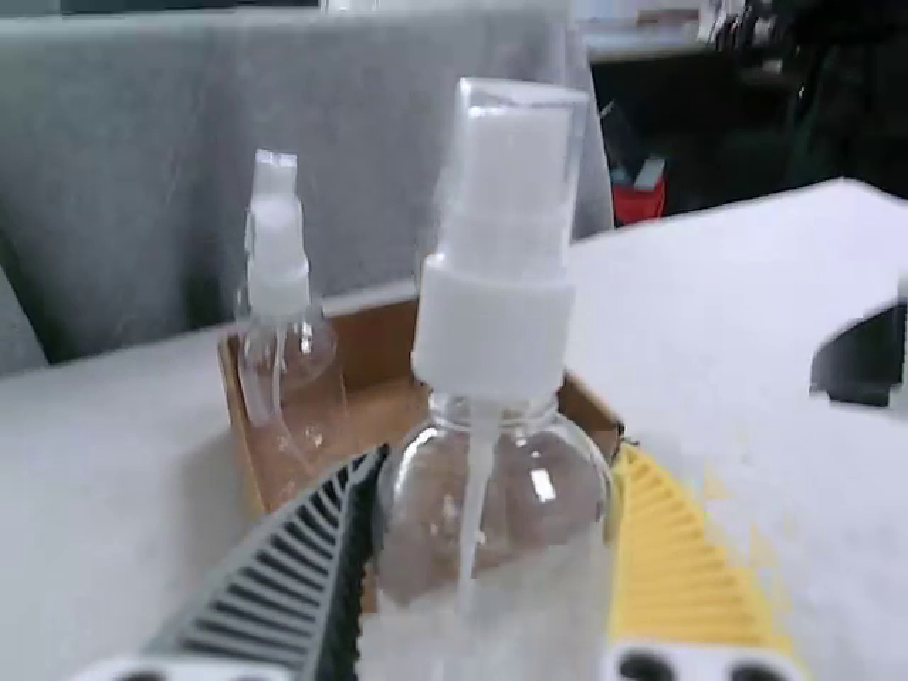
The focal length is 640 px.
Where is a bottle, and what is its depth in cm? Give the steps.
Pixel: (291, 375)
Edges: (242, 332), (324, 317)
Size in the image = √((324 - 242)² + (332 - 317)²) = 83 px
True size ≈ 3.6 cm
Distance from the camera = focal length · true size / size in the image = 640 · 3.6 / 83 = 27.8 cm
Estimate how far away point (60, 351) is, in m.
0.480
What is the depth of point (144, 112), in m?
0.396
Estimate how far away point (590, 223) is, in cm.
57.9
